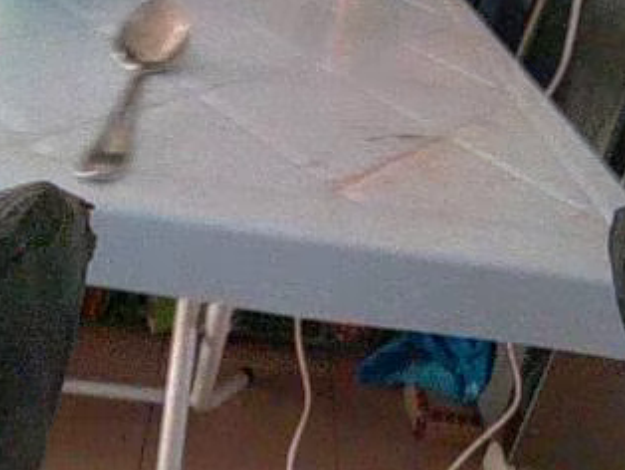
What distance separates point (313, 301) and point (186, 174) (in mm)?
78

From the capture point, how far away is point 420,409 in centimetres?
125.7

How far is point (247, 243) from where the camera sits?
0.330m

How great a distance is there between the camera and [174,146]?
1.219 ft

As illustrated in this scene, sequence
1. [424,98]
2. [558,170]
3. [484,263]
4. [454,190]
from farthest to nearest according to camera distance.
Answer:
[424,98], [558,170], [454,190], [484,263]

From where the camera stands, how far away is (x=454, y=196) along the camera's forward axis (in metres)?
0.391

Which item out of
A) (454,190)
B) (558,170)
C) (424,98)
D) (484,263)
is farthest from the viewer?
(424,98)

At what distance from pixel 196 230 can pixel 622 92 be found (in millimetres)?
723

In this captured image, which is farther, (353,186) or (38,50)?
(38,50)

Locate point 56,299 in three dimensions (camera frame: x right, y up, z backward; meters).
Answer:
(-0.028, -0.007, -0.089)

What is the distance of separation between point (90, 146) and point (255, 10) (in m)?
0.265

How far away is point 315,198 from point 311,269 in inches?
1.45

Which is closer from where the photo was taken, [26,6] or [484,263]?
[484,263]

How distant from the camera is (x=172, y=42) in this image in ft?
1.474

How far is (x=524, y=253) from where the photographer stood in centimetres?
35.5

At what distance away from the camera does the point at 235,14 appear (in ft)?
1.843

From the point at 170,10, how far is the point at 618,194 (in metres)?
0.272

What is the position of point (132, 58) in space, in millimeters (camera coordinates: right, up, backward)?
(-101, 98, -438)

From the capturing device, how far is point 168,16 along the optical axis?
0.463 m

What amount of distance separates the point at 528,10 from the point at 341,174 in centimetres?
80.6

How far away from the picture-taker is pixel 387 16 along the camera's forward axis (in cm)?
64.7

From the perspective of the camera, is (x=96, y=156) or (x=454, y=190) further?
(x=454, y=190)

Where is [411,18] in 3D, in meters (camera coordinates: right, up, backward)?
(0.080, 0.178, -0.656)
